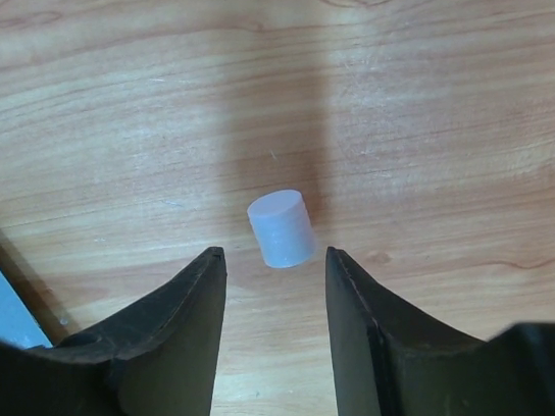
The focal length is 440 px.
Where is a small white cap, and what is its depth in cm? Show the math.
Position in the image: (278, 215)
Edges: (271, 194), (295, 266)
Size in the image = √((295 - 271)² + (266 - 194)²) = 76 px
Physical size ≈ 2.6 cm
Depth = focal length × physical size / size in the image = 440 × 2.6 / 76 = 15.1 cm
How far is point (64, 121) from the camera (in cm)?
15.0
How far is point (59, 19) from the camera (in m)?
0.137
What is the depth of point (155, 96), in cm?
14.7
